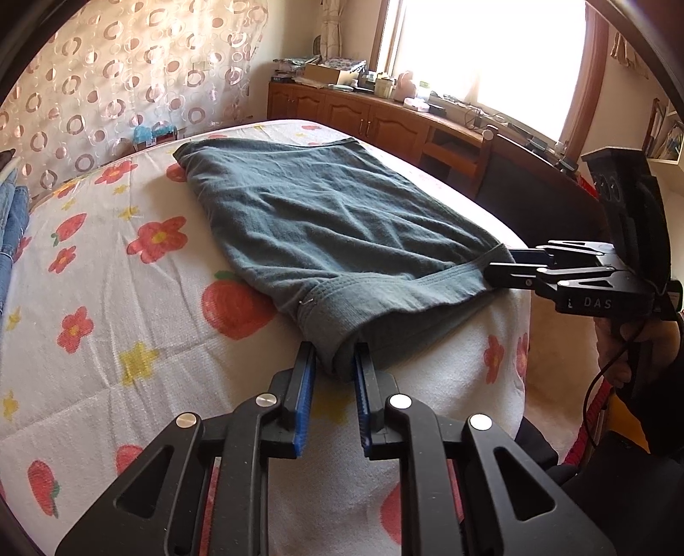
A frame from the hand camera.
The camera is separated from point (470, 130) by 107.6 centimeters.
As the crow flies, the flowered bedspread near (107, 300) to the wooden cabinet run near (385, 124) is 143.9 centimeters.
The wooden cabinet run near (385, 124) is at a depth of 119.2 centimeters.
Point (517, 239) and point (171, 379) are 34.2 centimeters apart.
Taking depth into account, point (439, 489) and point (172, 160) are 38.0 centimeters apart.
The flowered bedspread near (107, 300) has a depth from the camera of 12.6 centimeters.
In the depth comparison of point (171, 379) and point (517, 239), the closer one is point (171, 379).
